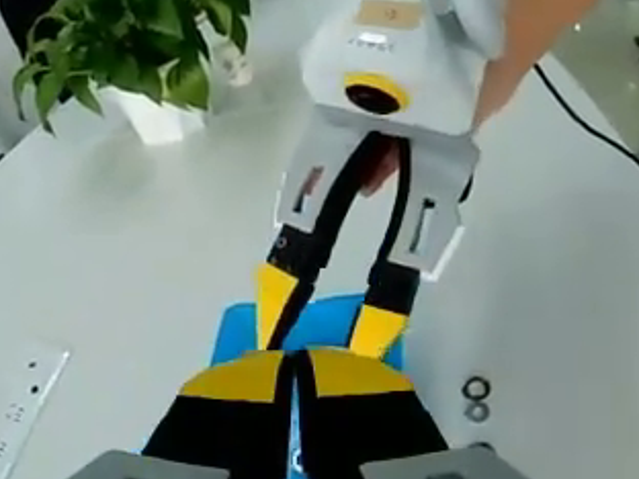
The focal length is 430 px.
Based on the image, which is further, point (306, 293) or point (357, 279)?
point (357, 279)

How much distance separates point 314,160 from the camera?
0.214 meters

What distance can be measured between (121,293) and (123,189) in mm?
222

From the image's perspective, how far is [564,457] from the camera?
0.211m

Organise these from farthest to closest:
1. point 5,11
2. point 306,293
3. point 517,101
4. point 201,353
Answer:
point 5,11
point 517,101
point 201,353
point 306,293

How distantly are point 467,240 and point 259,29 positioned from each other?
935 millimetres

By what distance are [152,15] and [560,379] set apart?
54.8cm

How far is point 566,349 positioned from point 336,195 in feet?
0.663

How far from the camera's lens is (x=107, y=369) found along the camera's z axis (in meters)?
0.342

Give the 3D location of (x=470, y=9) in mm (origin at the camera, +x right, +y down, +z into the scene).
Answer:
(57, -81, 134)

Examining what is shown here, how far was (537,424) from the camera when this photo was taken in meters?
0.234

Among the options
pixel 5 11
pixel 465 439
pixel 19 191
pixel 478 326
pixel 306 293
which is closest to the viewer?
pixel 306 293

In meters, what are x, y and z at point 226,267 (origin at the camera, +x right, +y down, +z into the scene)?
(-0.089, 0.028, 0.410)

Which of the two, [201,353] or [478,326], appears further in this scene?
[201,353]

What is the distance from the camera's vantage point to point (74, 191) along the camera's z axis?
24.03 inches

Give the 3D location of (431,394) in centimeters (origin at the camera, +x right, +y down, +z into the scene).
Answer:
(7.5, 10.7, 27.4)

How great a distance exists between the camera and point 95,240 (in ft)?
1.614

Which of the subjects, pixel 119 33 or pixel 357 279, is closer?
pixel 357 279

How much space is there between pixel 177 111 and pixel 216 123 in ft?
0.225

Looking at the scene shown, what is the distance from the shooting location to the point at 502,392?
259 mm

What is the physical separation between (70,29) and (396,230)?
0.525m

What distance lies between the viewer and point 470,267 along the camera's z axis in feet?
1.124

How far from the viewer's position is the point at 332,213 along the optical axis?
0.697ft
